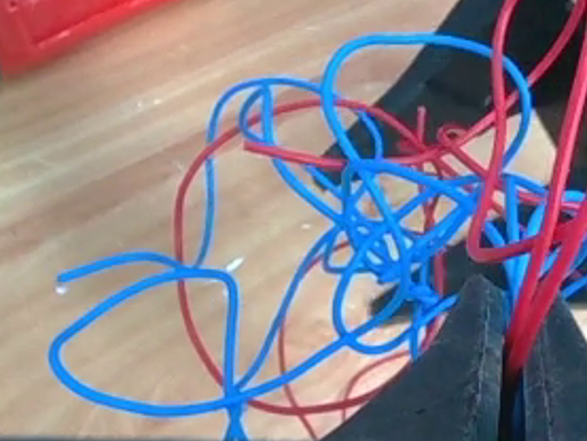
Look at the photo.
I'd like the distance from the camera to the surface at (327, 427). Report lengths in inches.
16.3 inches from the camera.
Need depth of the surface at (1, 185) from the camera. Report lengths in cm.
The camera is 40.9 centimeters from the surface at (1, 185).
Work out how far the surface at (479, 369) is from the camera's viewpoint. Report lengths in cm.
Looks like 9.8 centimeters.
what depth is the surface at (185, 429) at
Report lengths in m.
0.400 meters, roughly.
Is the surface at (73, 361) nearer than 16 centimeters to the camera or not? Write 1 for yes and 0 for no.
0
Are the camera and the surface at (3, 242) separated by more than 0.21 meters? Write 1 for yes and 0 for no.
1
